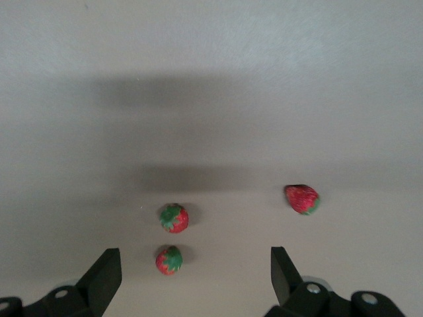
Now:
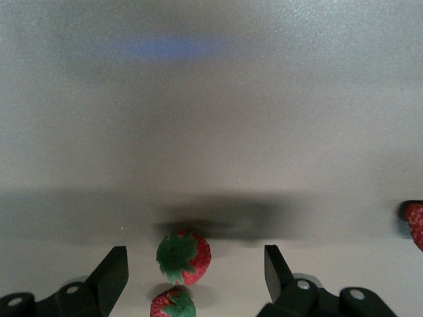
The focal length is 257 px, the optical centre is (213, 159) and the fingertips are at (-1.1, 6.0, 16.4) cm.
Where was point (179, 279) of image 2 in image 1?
[171, 226]
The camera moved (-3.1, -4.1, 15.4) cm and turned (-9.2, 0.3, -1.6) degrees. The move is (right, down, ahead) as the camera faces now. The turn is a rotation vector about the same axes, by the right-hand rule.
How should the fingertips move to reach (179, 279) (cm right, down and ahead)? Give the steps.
In image 1: (171, 226)
Lens distortion: small
Corrected for the turn = (171, 226) rotated by (9.2, -0.3, 1.6) degrees = (170, 182)
Parallax in y = 182 - 279 = -97 px
Pixels from centre = 182 - 159 = 23 px
Depth = (focal length * move down - pixels from centre * move ahead) / parallax = (257 * (-4.1) - 23 * 15.4) / (-97) = (-1053.7 - 354.2) / (-97) = -1407.9 / (-97) = 14.5 cm
Right of the camera = (x - centre x) * depth / focal length = (179 - 213) * 14.5 / 257 = -1.9 cm
Down from the camera = (y - centre y) * depth / focal length = (279 - 159) * 14.5 / 257 = 6.8 cm
From the fingertips = (right, down, depth) - fingertips = (-1.9, 6.8, 14.5) - (-1.1, 6.0, 16.4) = (-0.8, 0.8, -1.9) cm
Between the fingers? yes
